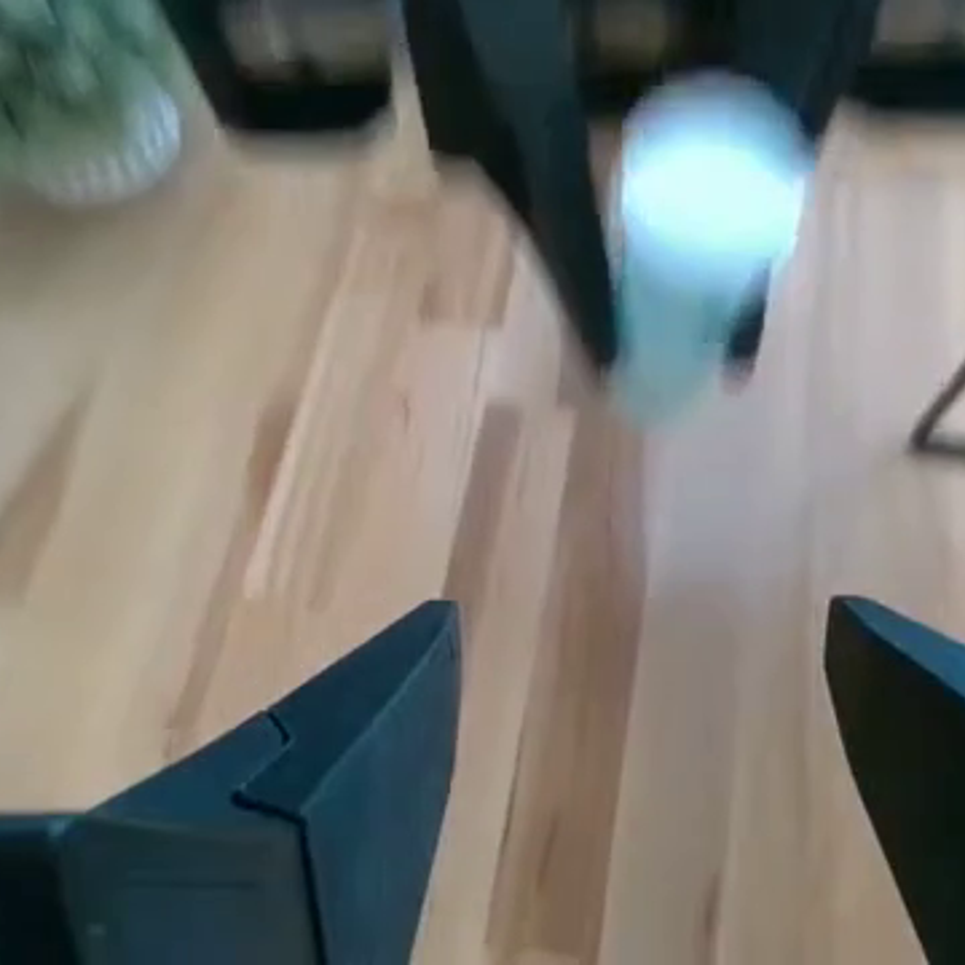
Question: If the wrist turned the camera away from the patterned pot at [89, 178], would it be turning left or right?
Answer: right

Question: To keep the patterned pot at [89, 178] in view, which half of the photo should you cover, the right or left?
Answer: right

